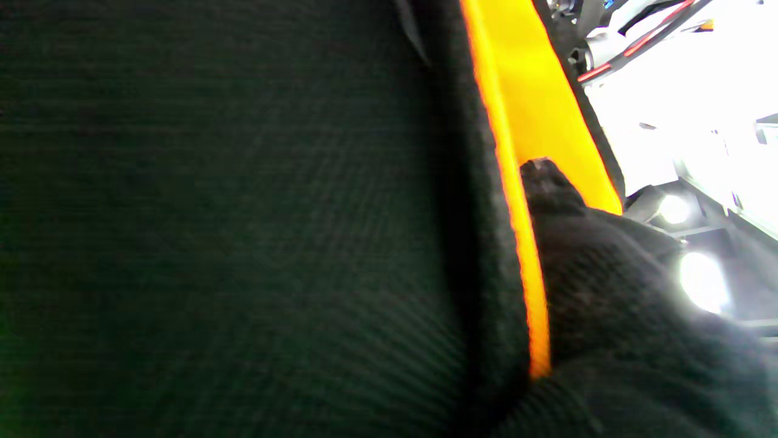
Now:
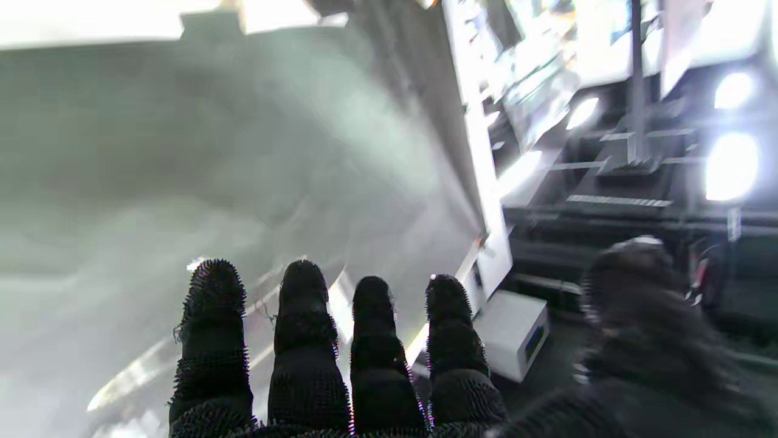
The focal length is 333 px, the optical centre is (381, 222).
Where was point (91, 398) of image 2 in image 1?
out of view
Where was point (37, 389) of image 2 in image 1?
out of view
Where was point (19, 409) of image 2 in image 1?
out of view
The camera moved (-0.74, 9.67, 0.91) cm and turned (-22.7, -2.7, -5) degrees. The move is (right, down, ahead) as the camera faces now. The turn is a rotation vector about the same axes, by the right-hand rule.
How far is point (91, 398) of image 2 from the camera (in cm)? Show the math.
In image 1: out of view, so can't triangulate
Depth by eye ≈ 43.8 cm
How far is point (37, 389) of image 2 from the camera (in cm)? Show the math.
In image 1: out of view, so can't triangulate
Depth by eye ≈ 39.4 cm
